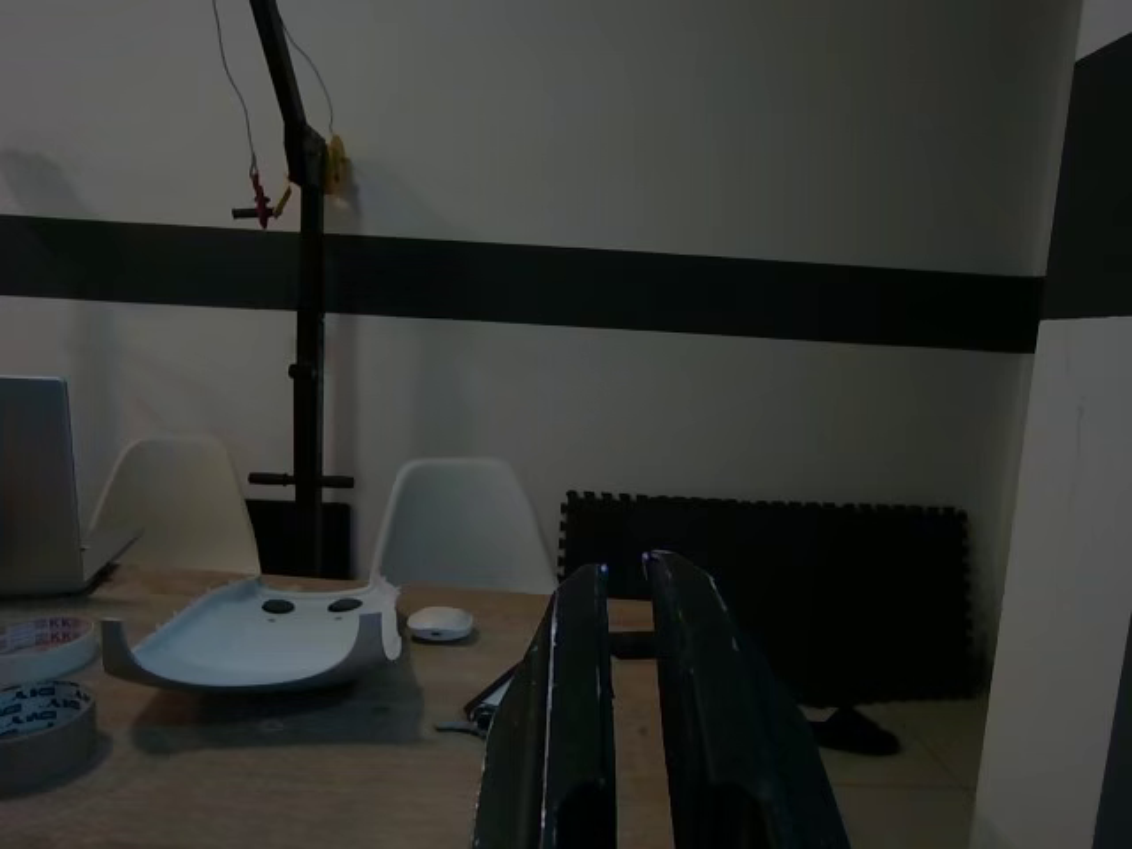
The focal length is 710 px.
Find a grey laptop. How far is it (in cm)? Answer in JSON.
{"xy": [53, 538], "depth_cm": 72.1}
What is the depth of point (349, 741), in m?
0.508
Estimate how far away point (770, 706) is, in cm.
7.5
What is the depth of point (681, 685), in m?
0.077
